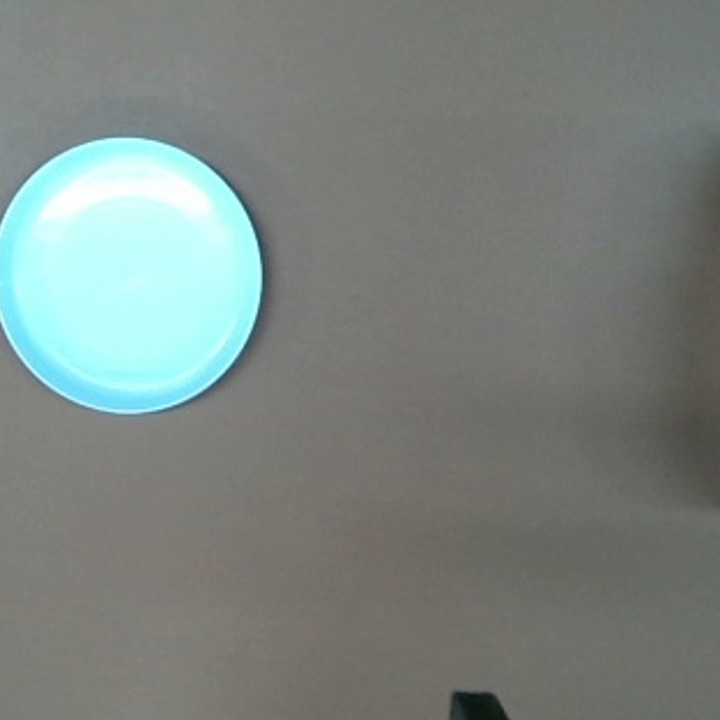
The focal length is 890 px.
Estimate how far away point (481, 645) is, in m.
0.646
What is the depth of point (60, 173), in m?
0.608
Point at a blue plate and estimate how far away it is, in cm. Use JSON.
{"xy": [125, 270], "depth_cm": 62.0}
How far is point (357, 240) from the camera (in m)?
0.608
